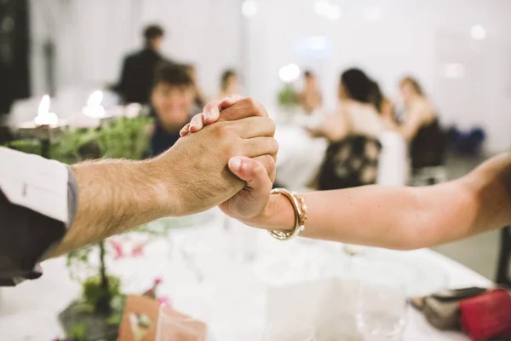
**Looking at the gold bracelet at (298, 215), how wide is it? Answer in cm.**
6.0

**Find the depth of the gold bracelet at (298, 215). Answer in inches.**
31.2

